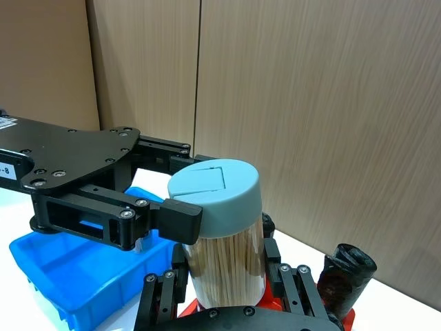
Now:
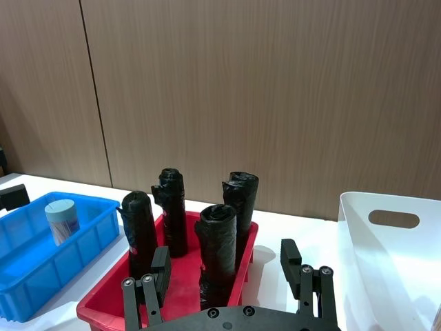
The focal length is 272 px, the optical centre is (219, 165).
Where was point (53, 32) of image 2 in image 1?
[167, 17]
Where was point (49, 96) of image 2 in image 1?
[150, 82]
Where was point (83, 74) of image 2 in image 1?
[187, 65]
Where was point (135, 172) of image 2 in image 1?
hidden
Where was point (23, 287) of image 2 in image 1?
[88, 307]
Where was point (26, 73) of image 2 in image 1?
[135, 55]
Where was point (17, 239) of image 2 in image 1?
hidden
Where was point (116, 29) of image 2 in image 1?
[232, 22]
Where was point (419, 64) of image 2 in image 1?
out of view
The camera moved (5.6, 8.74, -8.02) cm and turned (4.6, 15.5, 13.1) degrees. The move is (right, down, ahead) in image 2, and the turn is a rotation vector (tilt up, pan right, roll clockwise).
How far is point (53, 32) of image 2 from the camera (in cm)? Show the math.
Match in image 1: (167, 17)
Lens distortion: small
Without the rotation = (167, 17) rotated by (-4.6, -15.5, -13.1) degrees = (55, 55)
Disparity in y = 55 - 32 = 23 px
Pixels from centre = 55 - 165 = -110 px
Depth = (focal length · move down - pixels from centre · move ahead) / disparity = (272 · 8.74 - (-110) · (-8.02)) / 23 = (2377.28 - 882.2) / 23 = 1495.08 / 23 = 65.0 cm
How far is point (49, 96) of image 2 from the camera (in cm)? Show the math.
Match in image 1: (150, 82)
Lens distortion: small
Without the rotation = (150, 82) rotated by (-4.6, -15.5, -13.1) degrees = (49, 125)
Disparity in y = 125 - 96 = 29 px
Pixels from centre = 125 - 165 = -40 px
Depth = (focal length · move down - pixels from centre · move ahead) / disparity = (272 · 8.74 - (-40) · (-8.02)) / 29 = (2377.28 - 320.8) / 29 = 2056.48 / 29 = 70.9 cm
